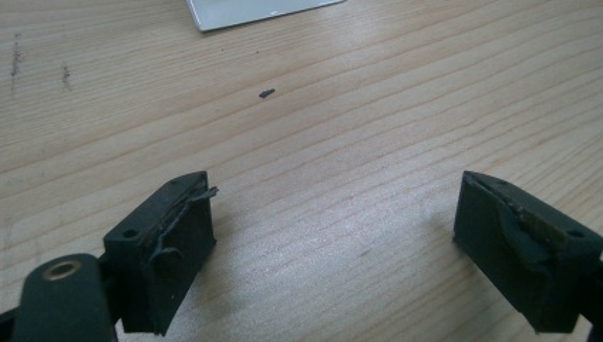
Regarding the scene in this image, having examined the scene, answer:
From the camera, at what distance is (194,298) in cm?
9.5

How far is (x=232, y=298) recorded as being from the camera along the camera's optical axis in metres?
0.10

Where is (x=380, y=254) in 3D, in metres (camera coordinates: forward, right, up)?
(0.102, 0.026, -0.027)

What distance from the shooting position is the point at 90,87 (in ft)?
0.44

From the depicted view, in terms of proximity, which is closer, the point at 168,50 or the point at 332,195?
the point at 332,195

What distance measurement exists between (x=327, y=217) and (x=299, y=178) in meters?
0.02

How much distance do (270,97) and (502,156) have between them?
96 mm

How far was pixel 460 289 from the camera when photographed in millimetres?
97

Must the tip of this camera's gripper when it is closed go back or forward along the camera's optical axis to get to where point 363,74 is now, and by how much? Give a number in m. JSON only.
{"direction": "forward", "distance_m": 0.026}

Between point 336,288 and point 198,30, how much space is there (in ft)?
0.44

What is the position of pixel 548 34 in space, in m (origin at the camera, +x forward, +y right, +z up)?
(0.153, 0.123, 0.068)

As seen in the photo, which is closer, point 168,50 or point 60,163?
point 60,163

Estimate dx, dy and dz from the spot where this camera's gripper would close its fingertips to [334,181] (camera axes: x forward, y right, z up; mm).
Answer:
(1, 3, 4)

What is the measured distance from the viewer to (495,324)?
0.09 metres

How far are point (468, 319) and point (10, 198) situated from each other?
0.526 ft

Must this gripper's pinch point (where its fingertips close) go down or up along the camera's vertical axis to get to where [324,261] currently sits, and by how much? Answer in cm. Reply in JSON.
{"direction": "down", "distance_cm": 2.2}

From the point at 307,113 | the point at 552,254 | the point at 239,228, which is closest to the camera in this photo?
the point at 552,254

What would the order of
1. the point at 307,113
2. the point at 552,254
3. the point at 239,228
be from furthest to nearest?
the point at 307,113 → the point at 239,228 → the point at 552,254

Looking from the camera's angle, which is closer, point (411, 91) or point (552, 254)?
point (552, 254)

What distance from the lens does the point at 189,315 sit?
0.305 ft

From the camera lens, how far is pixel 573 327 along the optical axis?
6.3 centimetres

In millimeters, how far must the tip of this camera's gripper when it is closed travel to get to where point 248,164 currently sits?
32

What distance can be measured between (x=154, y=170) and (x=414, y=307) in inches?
4.02

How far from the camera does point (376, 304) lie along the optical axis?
0.312 feet

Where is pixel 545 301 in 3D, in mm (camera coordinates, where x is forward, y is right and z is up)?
(62, 49, -26)

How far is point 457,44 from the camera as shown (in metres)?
0.15

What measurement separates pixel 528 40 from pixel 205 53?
0.16 m
